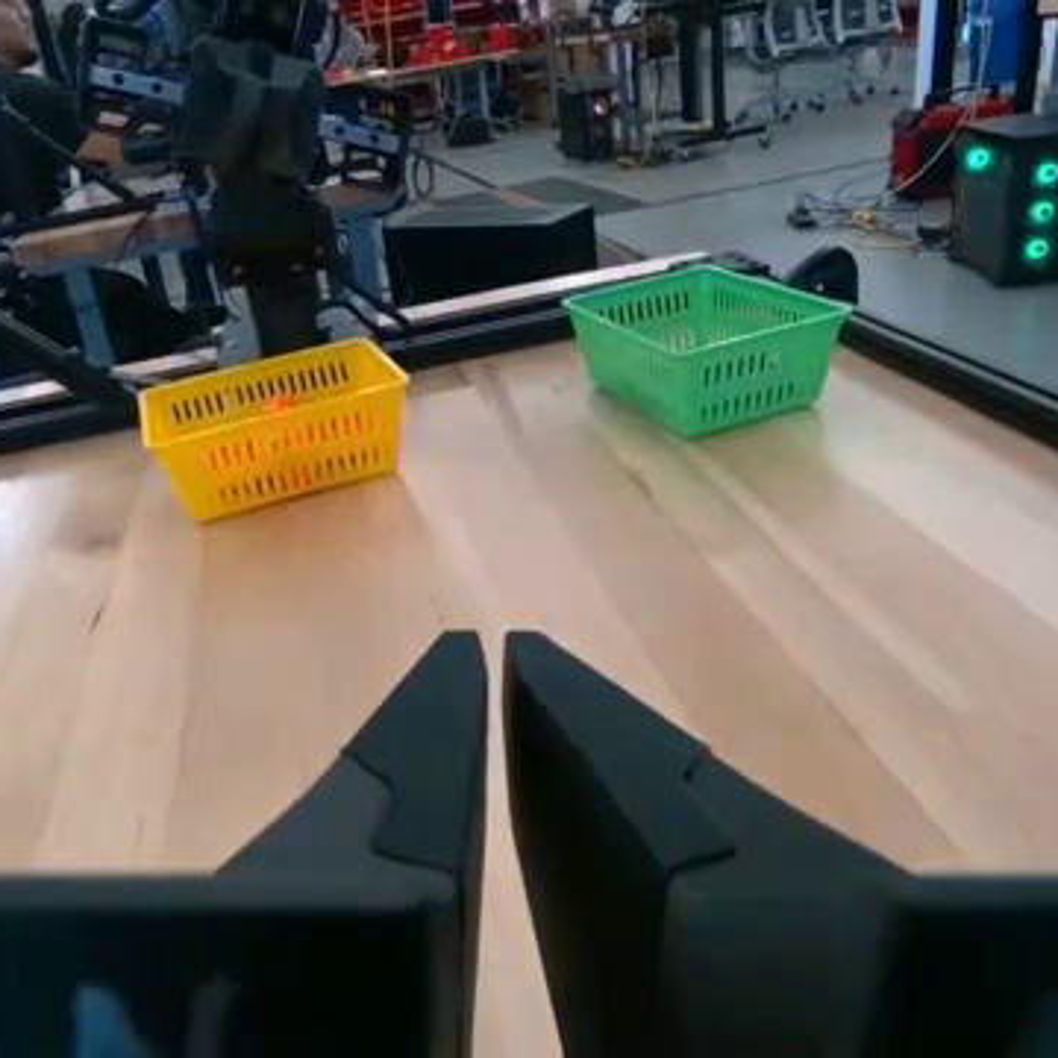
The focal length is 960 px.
Prompt: How must the green tray near [742, 348] translate in the camera frame (left/right, up/down, forward/back) to arrive where the yellow tray near [271, 430] is?
Response: 10.2 inches to the left, 1.7 inches down, 0.3 inches forward.

Prompt: Given a 10 inches finger opening, is the yellow tray near [271, 430] too wide?
Response: Nope.

